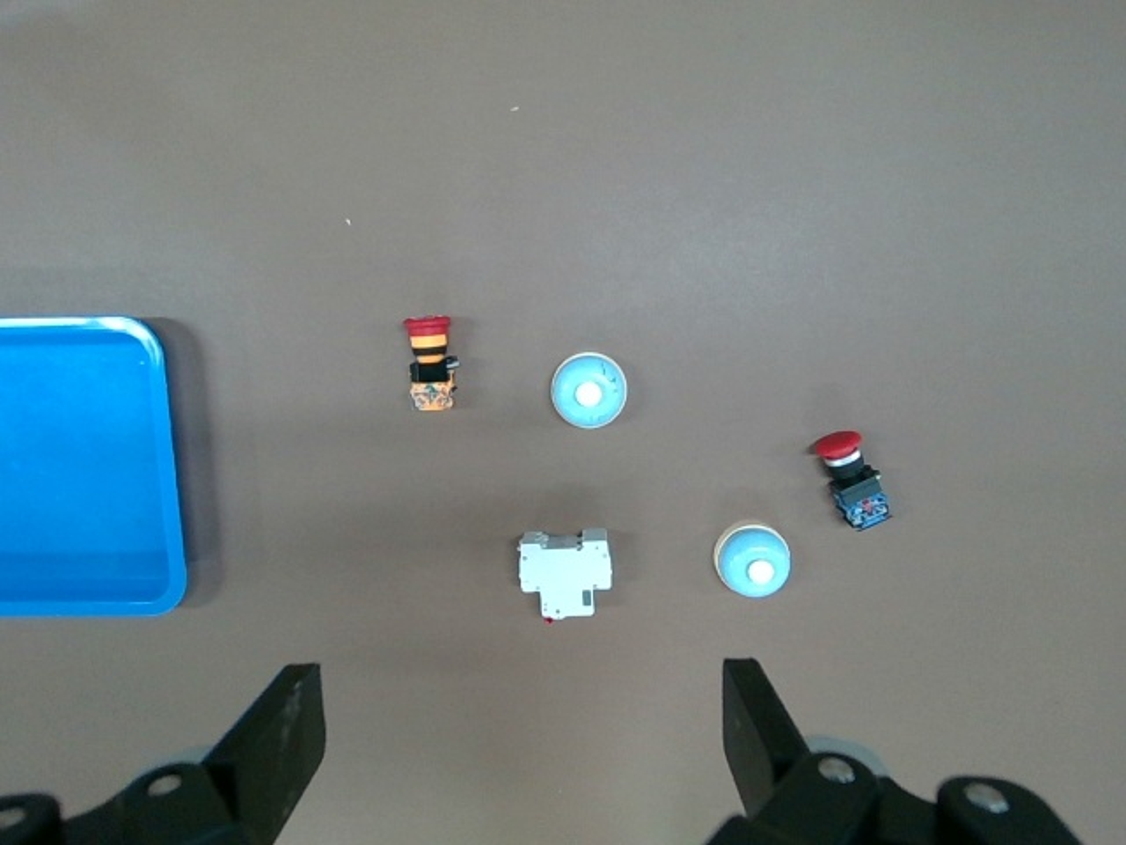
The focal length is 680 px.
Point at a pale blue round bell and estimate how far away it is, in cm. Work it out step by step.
Position in the image: (588, 386)
Endpoints: (589, 352), (589, 428)
Size in the image = 428 - 352 = 76 px
Actual size ≈ 6.2 cm
Depth = focal length × actual size / size in the image = 680 × 6.2 / 76 = 55.5 cm
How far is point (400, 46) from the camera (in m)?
0.543
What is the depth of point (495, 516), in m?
0.604
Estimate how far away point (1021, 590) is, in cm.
59.3
